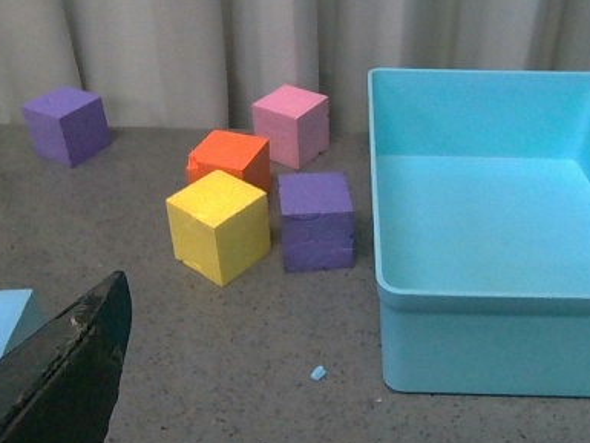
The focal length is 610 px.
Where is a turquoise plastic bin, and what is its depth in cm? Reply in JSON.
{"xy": [527, 193], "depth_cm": 60.5}
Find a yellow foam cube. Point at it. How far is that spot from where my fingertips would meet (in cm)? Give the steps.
Where the fingertips would meet: at (367, 288), depth ≈ 10.0 cm
Yellow foam cube: at (218, 213), depth ≈ 47.5 cm
Forward = object depth - fingertip depth = 47.5 - 10.0 = 37.5 cm
Right of the fingertips ≈ -8.7 cm
Down from the fingertips ≈ 2.6 cm
Distance = √(forward² + right² + down²) = √(37.5² + (-8.7)² + 2.6²) = 38.6 cm
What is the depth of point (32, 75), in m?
0.69
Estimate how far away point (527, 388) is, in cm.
39.3
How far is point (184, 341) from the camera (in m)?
0.45
